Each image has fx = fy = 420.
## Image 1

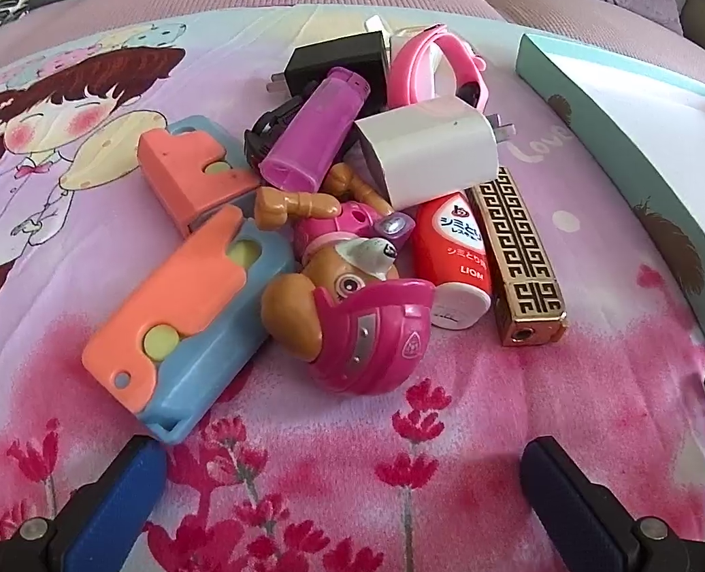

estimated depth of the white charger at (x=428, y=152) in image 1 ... 133 mm.
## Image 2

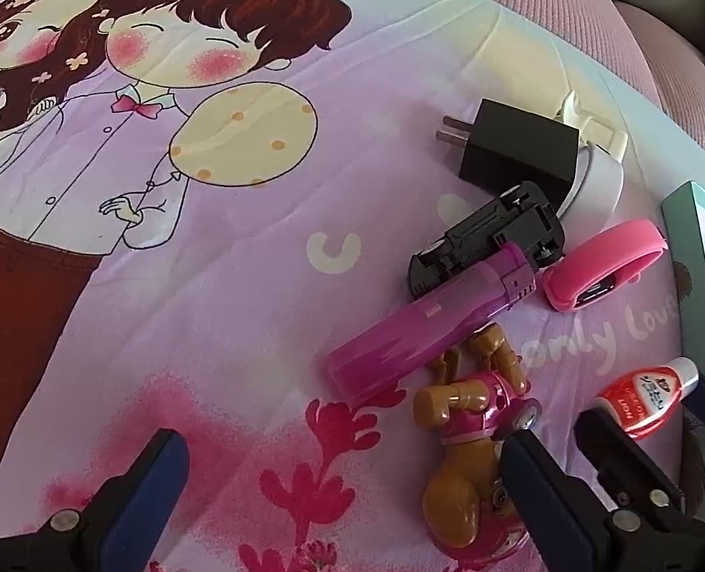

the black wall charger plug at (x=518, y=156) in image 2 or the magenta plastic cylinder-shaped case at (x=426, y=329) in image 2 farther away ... The black wall charger plug.
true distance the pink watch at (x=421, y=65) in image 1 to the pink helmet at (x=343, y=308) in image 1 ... 124 mm.
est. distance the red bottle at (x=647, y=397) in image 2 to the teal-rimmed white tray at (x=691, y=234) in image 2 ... 136 mm.
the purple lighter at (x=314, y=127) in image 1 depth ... 142 mm.
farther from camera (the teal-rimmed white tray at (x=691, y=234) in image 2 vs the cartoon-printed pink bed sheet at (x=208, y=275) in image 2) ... The teal-rimmed white tray.
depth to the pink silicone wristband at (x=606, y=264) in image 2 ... 143 mm.
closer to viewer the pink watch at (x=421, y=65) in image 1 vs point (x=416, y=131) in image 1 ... Point (x=416, y=131) in image 1.
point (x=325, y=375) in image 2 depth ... 137 mm.
